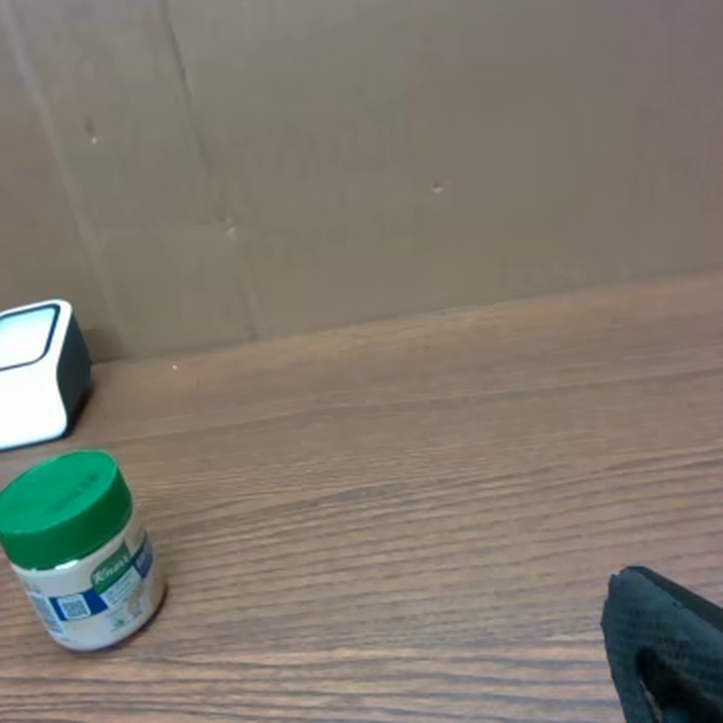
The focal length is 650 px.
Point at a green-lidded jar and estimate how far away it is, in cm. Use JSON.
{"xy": [63, 515], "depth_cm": 30.5}
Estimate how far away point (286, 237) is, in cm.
60.9
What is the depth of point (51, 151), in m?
0.60
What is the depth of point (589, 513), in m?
0.34
